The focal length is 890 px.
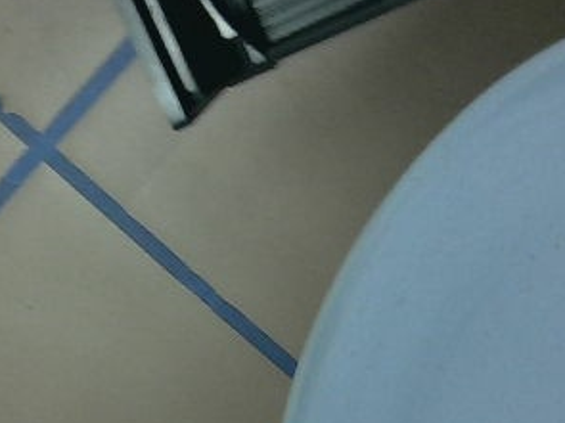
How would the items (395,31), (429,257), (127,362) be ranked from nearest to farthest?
(429,257) → (395,31) → (127,362)

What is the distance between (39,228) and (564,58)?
13.58 inches

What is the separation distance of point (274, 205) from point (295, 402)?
0.30 m

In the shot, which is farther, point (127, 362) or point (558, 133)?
point (127, 362)

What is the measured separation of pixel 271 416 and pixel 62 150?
7.25 inches

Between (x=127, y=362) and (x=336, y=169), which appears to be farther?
(x=127, y=362)

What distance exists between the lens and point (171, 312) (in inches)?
18.49

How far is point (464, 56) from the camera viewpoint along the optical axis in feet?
1.39

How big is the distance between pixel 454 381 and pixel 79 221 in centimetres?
31.2

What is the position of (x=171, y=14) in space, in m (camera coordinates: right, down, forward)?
(-0.045, -0.080, 0.359)

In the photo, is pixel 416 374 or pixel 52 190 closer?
pixel 416 374

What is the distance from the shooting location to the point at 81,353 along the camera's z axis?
1.571ft

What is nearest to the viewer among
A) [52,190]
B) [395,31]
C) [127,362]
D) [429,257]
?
[429,257]

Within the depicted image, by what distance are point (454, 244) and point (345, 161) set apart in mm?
274

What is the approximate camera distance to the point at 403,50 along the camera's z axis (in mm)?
422

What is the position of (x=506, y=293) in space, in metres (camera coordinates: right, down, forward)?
(0.043, 0.016, 0.176)

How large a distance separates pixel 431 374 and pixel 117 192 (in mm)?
300

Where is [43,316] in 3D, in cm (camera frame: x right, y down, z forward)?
(-13.0, 5.7, 47.3)

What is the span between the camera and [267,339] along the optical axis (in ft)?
1.55

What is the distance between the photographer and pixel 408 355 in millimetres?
171

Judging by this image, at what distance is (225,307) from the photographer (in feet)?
1.53

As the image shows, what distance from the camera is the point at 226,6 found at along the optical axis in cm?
39.5

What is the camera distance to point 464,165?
6.40 inches
